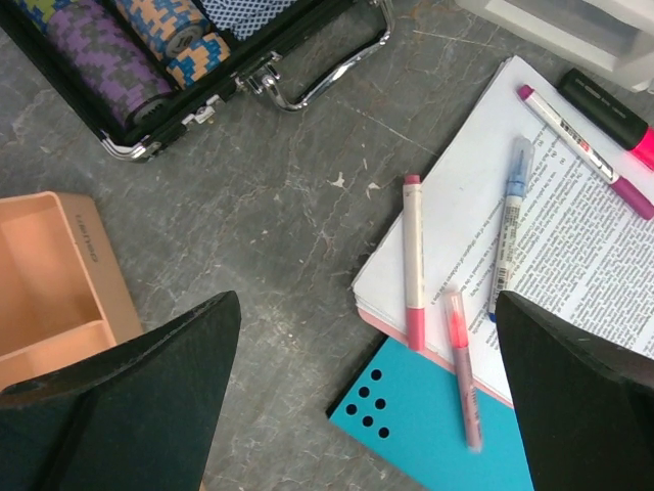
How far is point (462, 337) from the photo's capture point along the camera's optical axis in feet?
0.999

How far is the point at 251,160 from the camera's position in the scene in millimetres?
320

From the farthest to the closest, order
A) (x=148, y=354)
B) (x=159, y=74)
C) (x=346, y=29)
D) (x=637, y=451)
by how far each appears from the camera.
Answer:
(x=346, y=29) → (x=159, y=74) → (x=148, y=354) → (x=637, y=451)

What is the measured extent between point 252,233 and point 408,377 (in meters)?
0.153

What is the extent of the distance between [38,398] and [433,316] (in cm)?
27.3

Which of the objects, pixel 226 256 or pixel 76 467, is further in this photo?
pixel 226 256

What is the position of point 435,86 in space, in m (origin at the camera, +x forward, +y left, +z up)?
(0.319, -0.081, 0.117)

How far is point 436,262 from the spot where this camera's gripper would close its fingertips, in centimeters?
17.8

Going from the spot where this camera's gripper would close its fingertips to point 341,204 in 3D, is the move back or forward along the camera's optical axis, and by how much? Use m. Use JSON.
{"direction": "forward", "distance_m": 0.175}

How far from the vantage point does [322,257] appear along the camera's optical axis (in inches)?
12.82

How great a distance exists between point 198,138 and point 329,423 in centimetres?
22.9

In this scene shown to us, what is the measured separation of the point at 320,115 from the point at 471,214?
13.1cm

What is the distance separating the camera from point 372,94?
31.8cm

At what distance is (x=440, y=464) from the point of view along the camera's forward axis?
31.8 cm

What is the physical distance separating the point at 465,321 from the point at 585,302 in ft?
0.333

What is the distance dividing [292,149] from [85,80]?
0.130 m

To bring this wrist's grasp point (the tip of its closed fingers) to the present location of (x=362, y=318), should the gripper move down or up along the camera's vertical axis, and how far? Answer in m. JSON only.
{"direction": "down", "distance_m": 0.035}

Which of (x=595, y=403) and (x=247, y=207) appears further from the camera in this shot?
(x=247, y=207)

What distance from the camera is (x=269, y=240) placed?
1.063 feet

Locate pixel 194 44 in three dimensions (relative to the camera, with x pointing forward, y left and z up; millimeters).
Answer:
(270, 77, 119)

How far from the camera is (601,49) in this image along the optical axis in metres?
0.314

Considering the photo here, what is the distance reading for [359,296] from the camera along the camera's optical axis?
1.013 feet

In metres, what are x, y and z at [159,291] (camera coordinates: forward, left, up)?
(0.325, 0.117, -0.032)

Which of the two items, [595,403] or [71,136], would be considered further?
[71,136]

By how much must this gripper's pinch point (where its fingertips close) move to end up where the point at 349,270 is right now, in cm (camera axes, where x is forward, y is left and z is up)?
(17.8, -0.4, 0.1)

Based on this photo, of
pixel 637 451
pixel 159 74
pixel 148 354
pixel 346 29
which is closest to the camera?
pixel 637 451

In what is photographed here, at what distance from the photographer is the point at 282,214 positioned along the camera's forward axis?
32.3 cm
